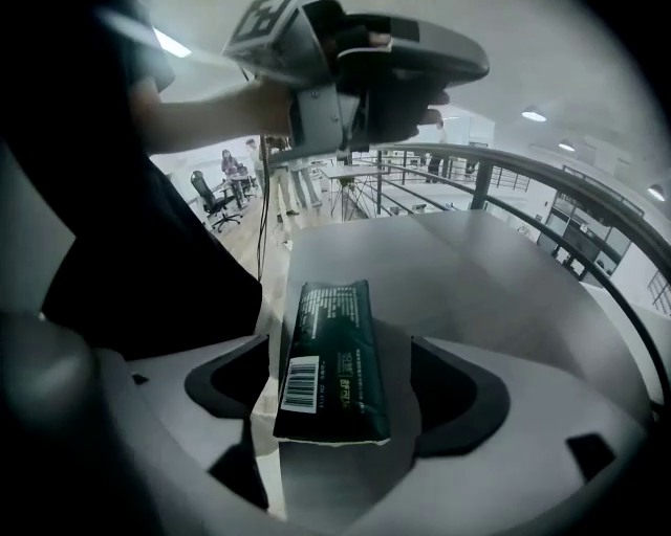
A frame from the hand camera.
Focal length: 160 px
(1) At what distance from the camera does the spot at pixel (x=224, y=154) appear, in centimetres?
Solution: 334.8
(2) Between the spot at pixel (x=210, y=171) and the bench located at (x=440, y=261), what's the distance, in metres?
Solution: 5.575
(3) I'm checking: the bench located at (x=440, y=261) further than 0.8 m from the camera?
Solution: Nope
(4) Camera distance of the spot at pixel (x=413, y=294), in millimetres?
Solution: 279
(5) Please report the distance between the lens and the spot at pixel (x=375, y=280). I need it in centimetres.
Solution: 32.2
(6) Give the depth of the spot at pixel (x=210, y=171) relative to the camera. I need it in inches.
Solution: 134.9
